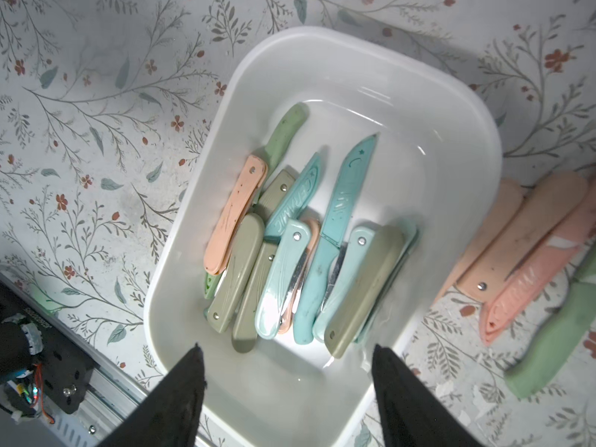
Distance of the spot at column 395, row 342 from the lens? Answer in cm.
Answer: 14.8
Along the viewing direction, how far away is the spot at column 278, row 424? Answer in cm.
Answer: 17.1
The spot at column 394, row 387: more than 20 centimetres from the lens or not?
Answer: No.
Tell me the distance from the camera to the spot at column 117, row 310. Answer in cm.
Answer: 27.5
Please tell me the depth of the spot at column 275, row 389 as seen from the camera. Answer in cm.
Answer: 19.2
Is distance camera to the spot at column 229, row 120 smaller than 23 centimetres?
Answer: Yes.
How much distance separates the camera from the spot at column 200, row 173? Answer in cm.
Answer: 16.9
